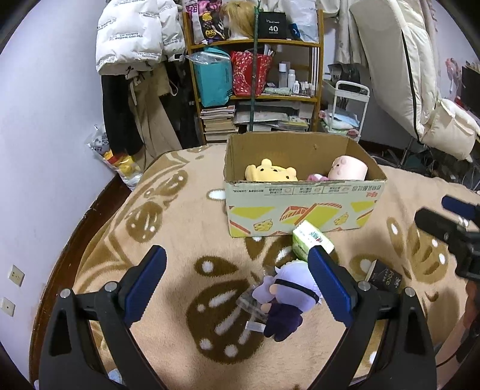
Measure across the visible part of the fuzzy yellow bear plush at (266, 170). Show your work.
Physical span ≈ 9.2 cm
Edges: (245, 170), (295, 170)
Span in pixels = 295 - 245 = 50 px
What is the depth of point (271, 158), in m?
0.344
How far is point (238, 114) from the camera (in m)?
0.992
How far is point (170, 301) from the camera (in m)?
0.218
